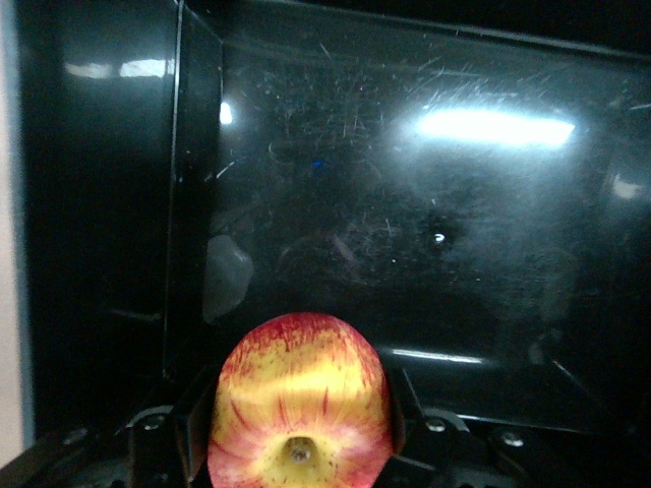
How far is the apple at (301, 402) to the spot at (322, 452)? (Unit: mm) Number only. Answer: 20
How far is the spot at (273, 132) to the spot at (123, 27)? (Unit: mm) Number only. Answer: 78
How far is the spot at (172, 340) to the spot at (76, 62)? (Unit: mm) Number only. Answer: 154
